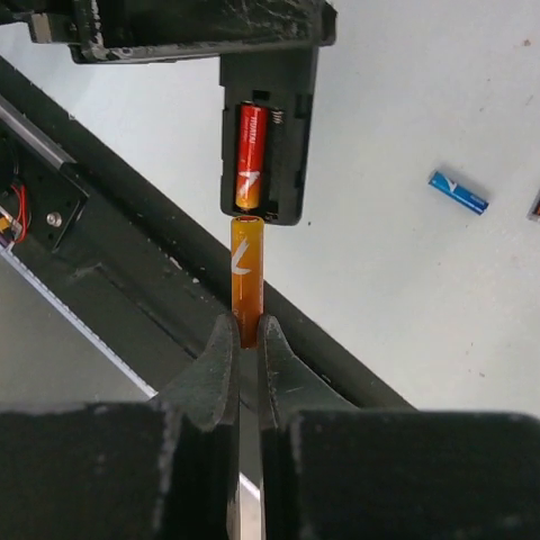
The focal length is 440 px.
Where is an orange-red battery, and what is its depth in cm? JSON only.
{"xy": [253, 117], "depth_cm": 17.8}
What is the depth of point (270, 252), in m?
0.37
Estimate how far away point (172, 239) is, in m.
0.41
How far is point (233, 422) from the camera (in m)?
0.06
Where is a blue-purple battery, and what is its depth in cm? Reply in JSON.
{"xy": [441, 182], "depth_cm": 31.2}
